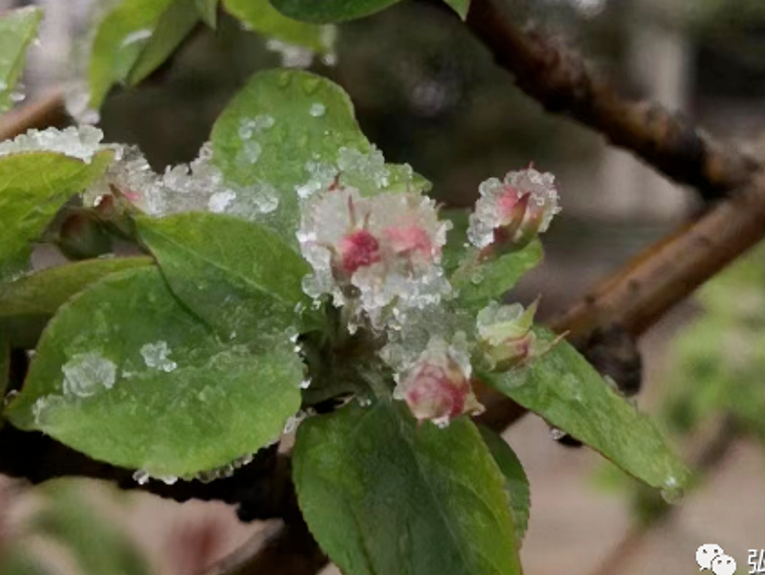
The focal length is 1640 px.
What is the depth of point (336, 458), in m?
0.244
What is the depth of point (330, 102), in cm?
27.4
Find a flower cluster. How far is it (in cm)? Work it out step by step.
Position in the image: (417, 285)
Endpoints: (319, 187), (519, 367)
Span in the image = √((519 - 319)² + (367 - 187)²) = 269 px
Physical span ≈ 3.8 cm
Depth = focal length · physical span / span in the image = 1640 · 3.8 / 269 = 23.2 cm
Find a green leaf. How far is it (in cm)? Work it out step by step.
Position in the image: (153, 383)
Endpoints: (33, 361), (298, 405)
Span in the image = √((298 - 33)² + (405 - 361)²) = 269 px
Physical span ≈ 3.8 cm
Depth = focal length · physical span / span in the image = 1640 · 3.8 / 269 = 23.2 cm
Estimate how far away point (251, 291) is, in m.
0.245
